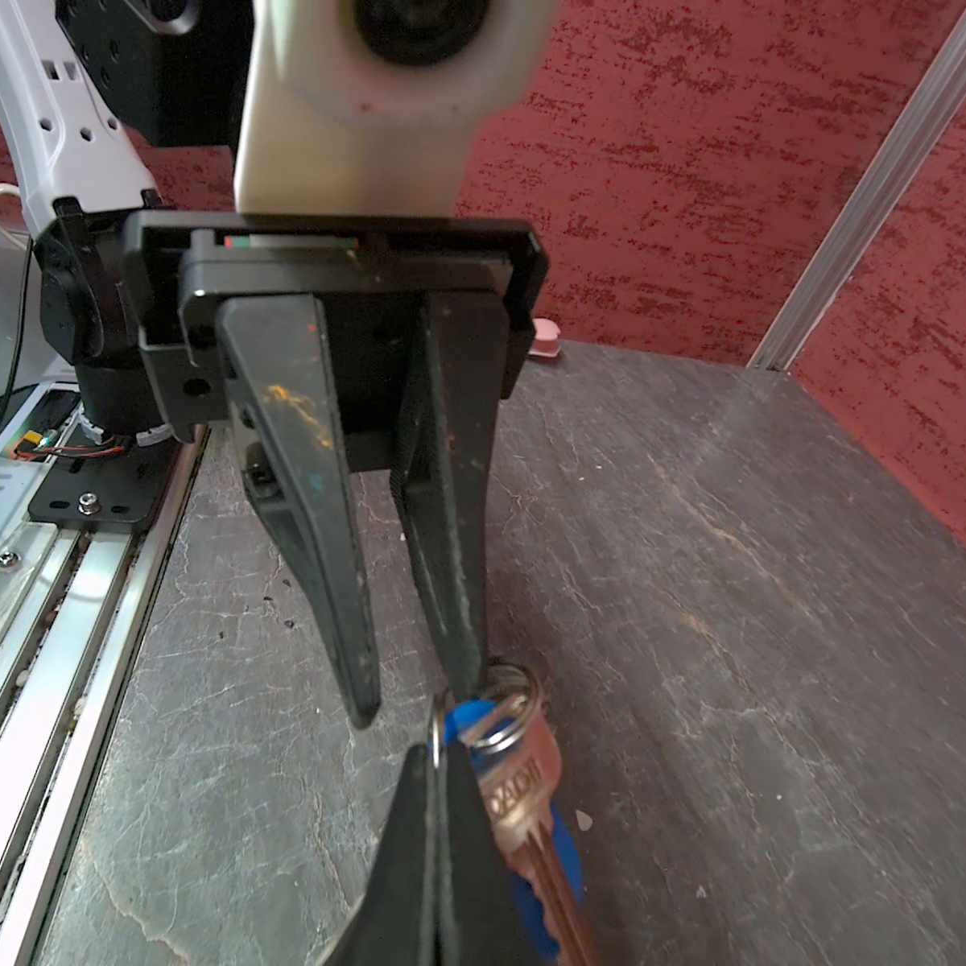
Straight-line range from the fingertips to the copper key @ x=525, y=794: 21 millimetres.
